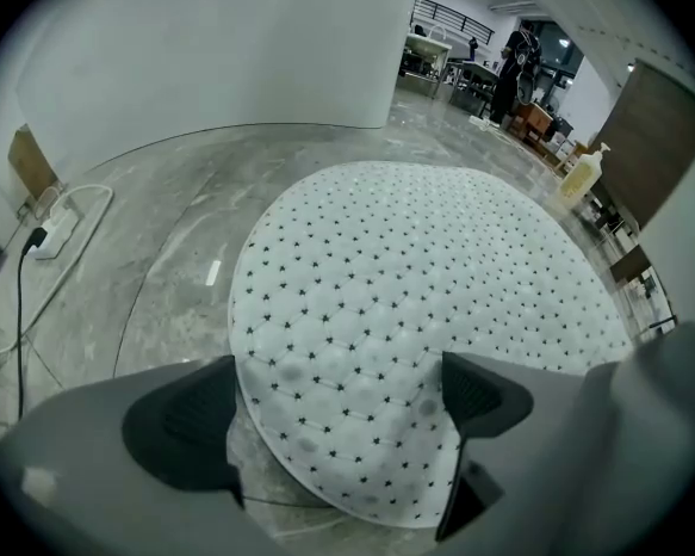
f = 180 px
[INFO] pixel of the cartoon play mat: no cartoon play mat in this image
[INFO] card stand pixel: not in the image
[INFO] mat pixel: (423,280)
